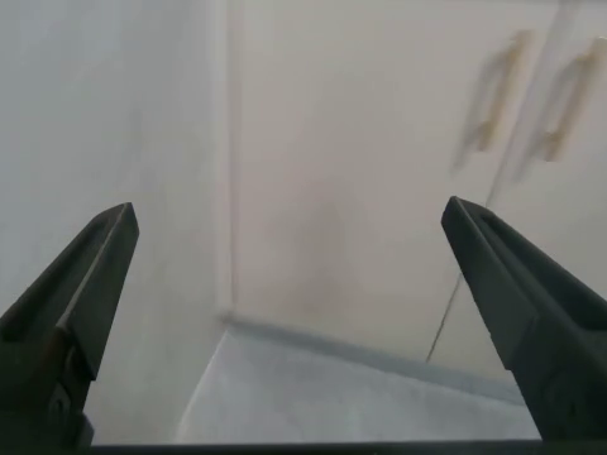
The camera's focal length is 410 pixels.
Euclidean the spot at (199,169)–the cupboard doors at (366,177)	10 inches
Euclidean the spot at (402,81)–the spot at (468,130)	4 inches
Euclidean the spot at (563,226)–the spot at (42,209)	26 inches
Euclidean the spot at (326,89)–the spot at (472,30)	7 inches
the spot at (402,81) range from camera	22 inches
